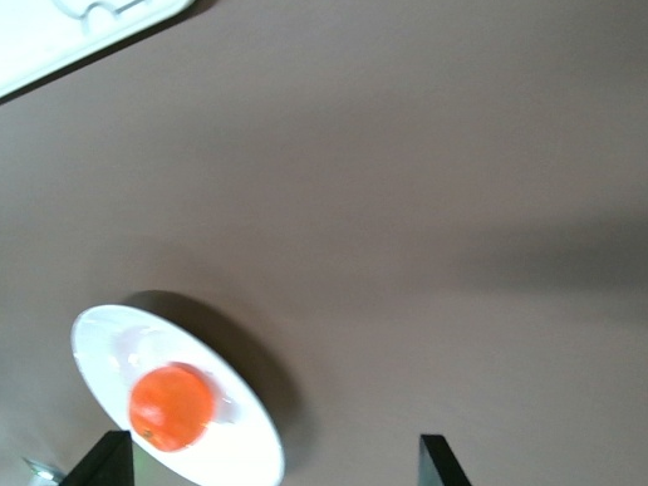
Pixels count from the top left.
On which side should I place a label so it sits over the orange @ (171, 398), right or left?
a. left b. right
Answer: a
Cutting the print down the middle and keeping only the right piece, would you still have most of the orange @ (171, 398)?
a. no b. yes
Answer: a
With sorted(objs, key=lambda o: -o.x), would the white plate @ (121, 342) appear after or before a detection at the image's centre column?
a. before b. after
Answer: b
